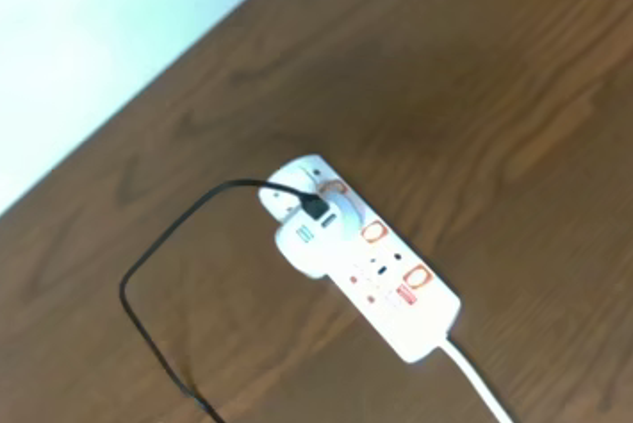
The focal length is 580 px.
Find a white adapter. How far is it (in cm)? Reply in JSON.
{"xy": [346, 247], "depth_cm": 47.7}
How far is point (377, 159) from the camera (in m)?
0.534
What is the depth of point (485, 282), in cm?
47.4
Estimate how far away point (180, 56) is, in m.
0.632
